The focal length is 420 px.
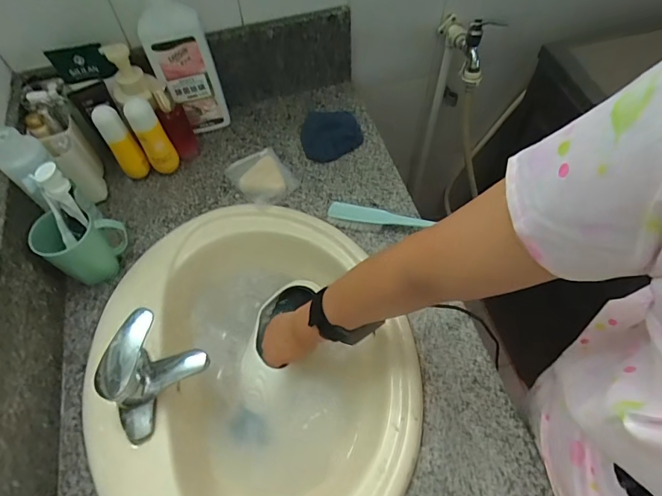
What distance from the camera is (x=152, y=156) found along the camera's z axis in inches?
28.49

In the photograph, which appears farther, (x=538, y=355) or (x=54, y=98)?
(x=538, y=355)

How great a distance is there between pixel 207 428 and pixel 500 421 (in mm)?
398

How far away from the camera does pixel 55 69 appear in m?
0.675

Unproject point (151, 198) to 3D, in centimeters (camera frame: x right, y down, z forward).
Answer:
(-32.0, -8.8, 74.7)

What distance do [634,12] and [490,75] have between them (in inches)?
16.05

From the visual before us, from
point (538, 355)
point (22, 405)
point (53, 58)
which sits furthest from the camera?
point (538, 355)

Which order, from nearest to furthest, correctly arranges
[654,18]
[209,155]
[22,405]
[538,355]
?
[22,405] < [209,155] < [654,18] < [538,355]

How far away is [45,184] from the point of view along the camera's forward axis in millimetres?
533

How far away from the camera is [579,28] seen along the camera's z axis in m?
1.012

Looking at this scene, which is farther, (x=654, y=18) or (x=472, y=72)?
(x=654, y=18)

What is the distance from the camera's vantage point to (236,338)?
2.241 feet

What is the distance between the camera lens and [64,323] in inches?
24.99

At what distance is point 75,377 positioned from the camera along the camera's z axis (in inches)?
23.31

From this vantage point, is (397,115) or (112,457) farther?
(397,115)

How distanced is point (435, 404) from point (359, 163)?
426 mm

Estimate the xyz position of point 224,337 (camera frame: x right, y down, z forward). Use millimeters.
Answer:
(-172, 144, 679)

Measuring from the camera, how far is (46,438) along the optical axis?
528mm

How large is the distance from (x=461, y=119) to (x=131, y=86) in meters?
0.772

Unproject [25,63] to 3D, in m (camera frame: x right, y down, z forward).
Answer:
(-0.501, -0.302, 0.688)

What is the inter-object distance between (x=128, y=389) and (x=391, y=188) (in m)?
0.505

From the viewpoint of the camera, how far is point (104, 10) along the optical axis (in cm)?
66.4

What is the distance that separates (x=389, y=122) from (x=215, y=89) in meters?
0.520
